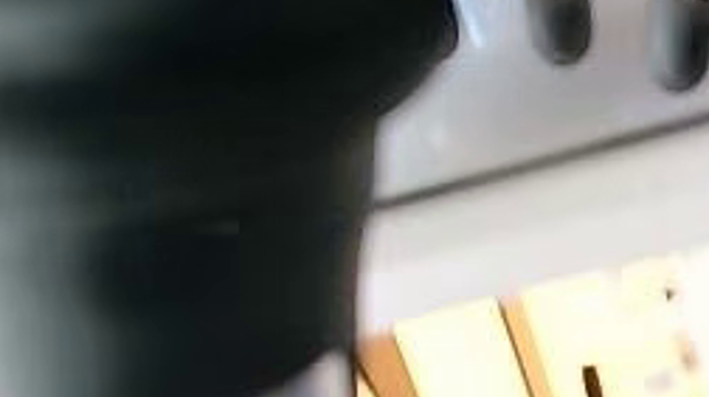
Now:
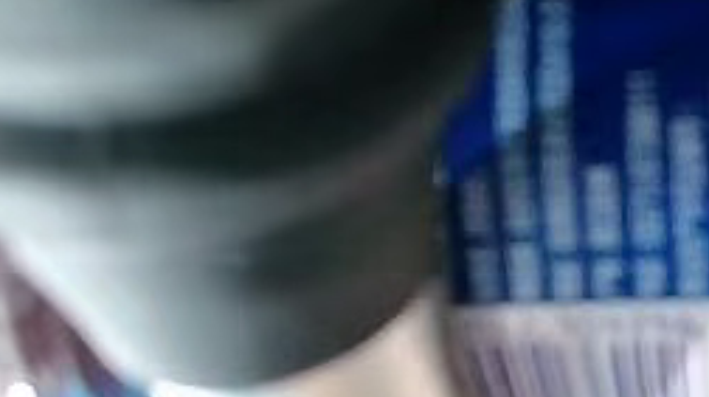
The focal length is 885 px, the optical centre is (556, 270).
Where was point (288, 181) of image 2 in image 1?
moved
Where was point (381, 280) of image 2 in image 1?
on the gripper
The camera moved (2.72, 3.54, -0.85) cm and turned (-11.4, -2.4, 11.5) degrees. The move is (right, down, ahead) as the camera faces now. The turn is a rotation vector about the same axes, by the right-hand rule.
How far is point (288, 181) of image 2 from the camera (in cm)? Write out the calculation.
In image 1: it moved, so can't triangulate
Depth ≈ 6.5 cm
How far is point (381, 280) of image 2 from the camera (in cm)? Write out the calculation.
In image 1: it moves with the camera, so can't triangulate
Depth ≈ 7.9 cm
